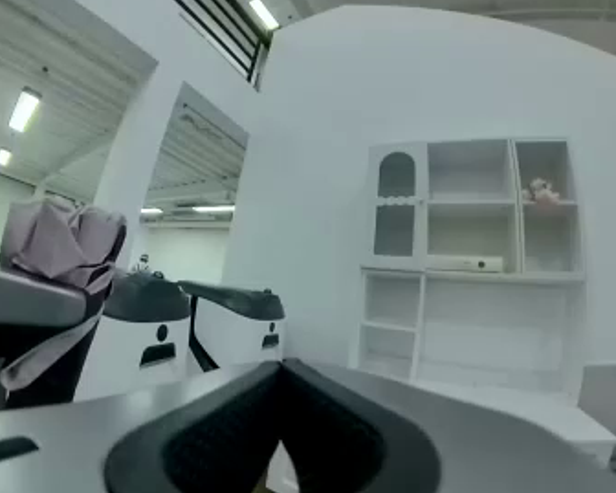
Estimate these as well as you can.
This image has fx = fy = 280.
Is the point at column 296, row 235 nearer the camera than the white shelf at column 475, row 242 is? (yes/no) No
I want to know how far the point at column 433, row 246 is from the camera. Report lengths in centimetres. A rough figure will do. 142 cm
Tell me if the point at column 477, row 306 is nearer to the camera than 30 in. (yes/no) No
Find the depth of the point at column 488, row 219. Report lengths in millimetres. 1304 mm
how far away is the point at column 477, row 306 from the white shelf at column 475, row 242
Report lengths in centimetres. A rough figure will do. 32 cm
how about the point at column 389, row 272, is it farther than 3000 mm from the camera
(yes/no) No
